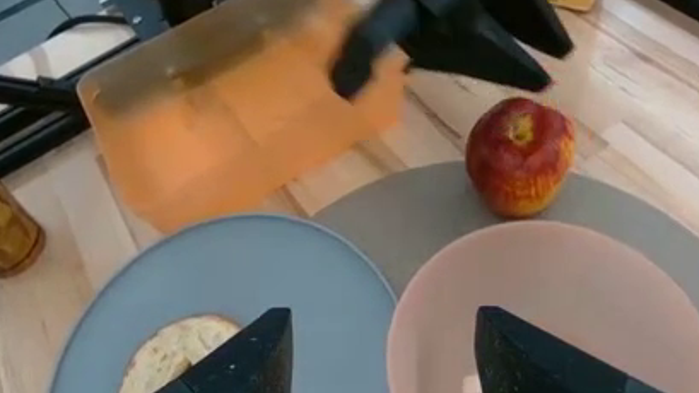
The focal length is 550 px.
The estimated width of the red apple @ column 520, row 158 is 0.07m.
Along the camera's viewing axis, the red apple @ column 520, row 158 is 0.36m out.
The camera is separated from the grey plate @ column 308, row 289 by 0.42m.
